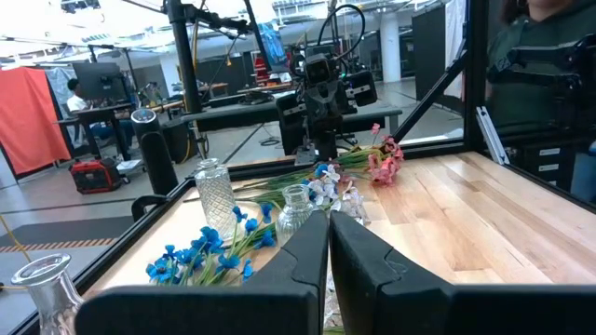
Q1. How far do I need to slide sideways to line up with the vase at (42, 275)?
1: 195 mm left
2: 195 mm right
A1. 1

Q2. Would a 32 mm advance of the TCP along its approach vector fall short of the vase at (42, 275)?
1: No
2: Yes
A2. 2

Q3. Gripper vs the vase at (42, 275) in the camera picture: move up or move down to point straight at it?
1: up
2: down
A3. 2

